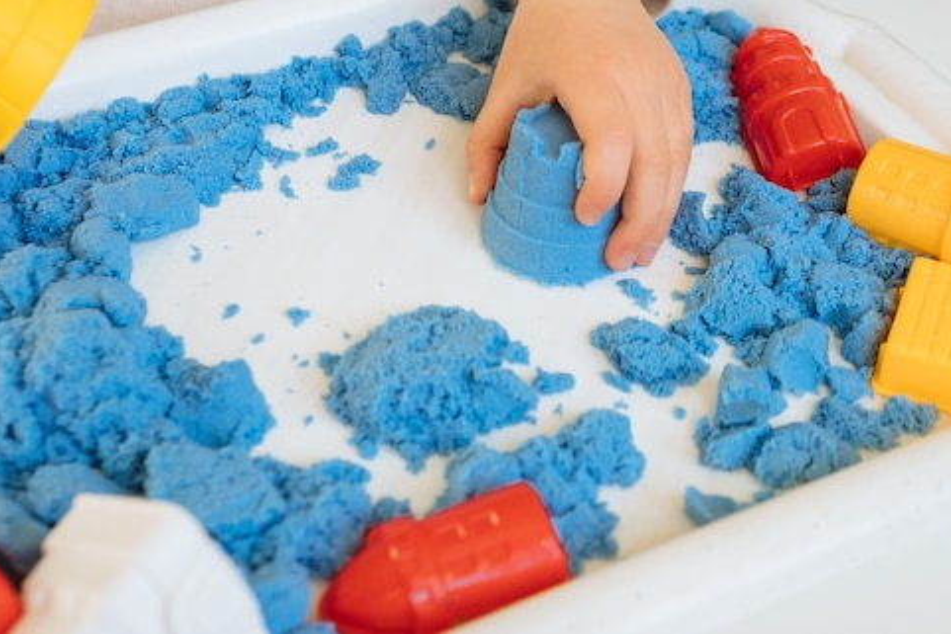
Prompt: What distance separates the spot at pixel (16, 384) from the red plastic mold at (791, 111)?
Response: 27.0cm.

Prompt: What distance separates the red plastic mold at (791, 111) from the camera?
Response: 65.0cm.

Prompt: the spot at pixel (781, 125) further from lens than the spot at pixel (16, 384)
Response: Yes.

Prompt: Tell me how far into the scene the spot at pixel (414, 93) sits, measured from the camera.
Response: 68.4cm.

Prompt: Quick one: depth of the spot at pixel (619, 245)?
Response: 61.0cm.

